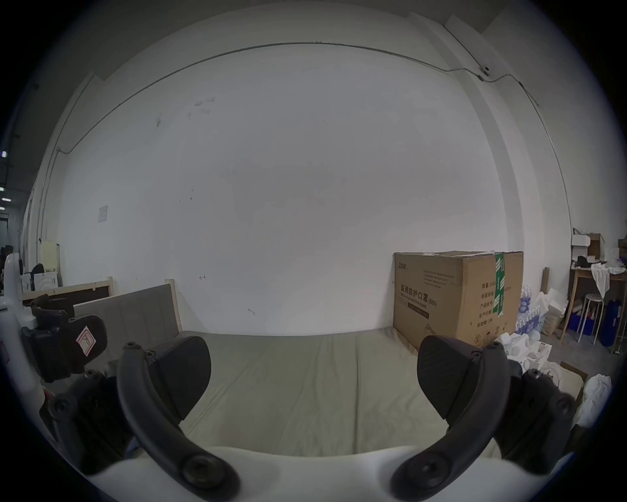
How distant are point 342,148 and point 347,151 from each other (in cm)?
4.5

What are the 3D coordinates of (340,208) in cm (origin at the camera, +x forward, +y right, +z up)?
(110.0, 16.3, 25.9)

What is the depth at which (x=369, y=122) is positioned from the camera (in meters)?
1.094

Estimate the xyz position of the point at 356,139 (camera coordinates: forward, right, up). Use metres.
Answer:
(1.094, 0.293, 0.764)

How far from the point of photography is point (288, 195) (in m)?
1.091

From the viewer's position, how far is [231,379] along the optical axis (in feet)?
2.032

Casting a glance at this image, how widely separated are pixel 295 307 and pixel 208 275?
60.3 centimetres

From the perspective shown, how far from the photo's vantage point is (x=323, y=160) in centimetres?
109.3

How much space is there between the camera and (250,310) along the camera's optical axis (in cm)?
109.7

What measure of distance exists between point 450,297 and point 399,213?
0.675m

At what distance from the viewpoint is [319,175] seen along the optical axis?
1.094 m

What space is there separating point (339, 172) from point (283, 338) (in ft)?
3.593

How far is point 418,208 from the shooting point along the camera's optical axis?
3.643 ft

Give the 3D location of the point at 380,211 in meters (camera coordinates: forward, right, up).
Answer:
(1.106, 0.427, 0.251)

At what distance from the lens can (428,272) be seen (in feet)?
2.468

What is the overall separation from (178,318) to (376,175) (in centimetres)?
169.8

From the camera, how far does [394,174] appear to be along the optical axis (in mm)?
1103

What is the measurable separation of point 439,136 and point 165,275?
7.897 feet
